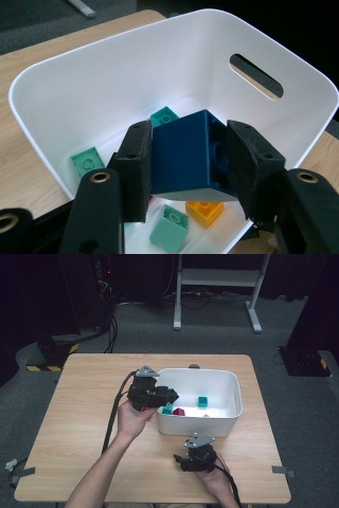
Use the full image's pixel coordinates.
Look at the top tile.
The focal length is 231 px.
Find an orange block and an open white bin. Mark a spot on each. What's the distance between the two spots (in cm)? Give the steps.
Orange block: pixel (204, 210), depth ≈ 24.7 cm
Open white bin: pixel (101, 74), depth ≈ 22.6 cm
Difference across the image ≈ 17.6 cm
Depth difference = 24.7 - 22.6 = 2.1 cm
Straight-line distance = √(difference across the image² + depth difference²) = √(17.6² + 2.1²) = 17.7 cm
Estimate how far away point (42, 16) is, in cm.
146.3
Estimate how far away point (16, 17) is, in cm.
140.4
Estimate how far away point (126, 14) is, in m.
1.692
